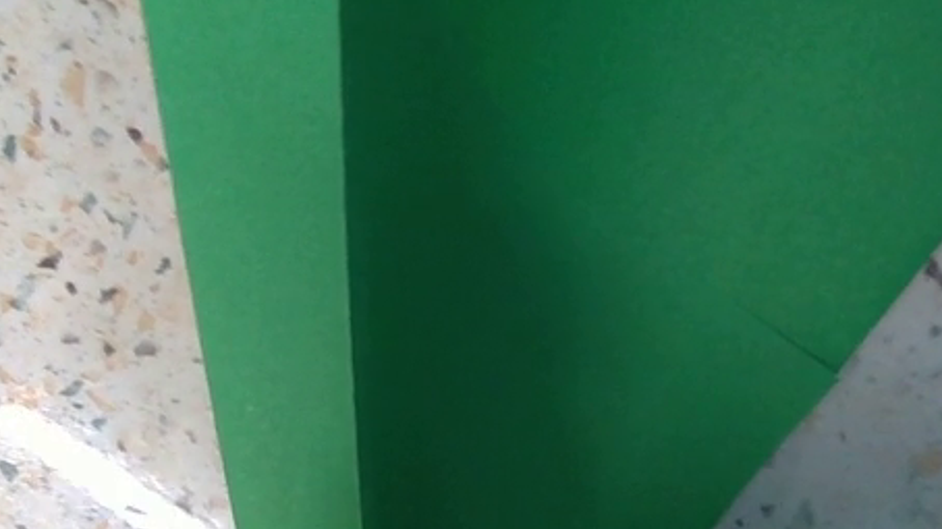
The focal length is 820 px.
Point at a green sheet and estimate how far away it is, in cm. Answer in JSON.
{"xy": [565, 154], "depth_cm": 8.7}
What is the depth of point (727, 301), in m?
0.084
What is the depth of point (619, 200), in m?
0.086
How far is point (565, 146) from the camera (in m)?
0.087
